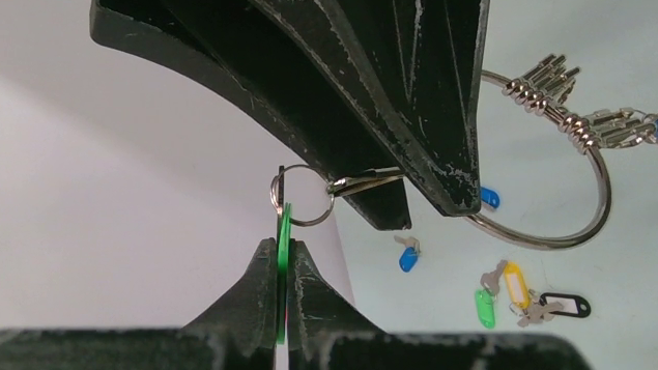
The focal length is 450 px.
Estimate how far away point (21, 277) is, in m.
0.607
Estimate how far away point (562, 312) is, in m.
0.426
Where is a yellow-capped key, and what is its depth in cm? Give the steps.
Location: (514, 278)
Edge pixels: (508, 262), (524, 308)
Size in pixels = √((524 - 508)² + (308 - 262)²) = 49 px
Real size ≈ 5.0 cm
Distance = focal length · real size / size in pixels = 450 · 5.0 / 49 = 45.9 cm
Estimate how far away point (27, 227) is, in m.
0.617
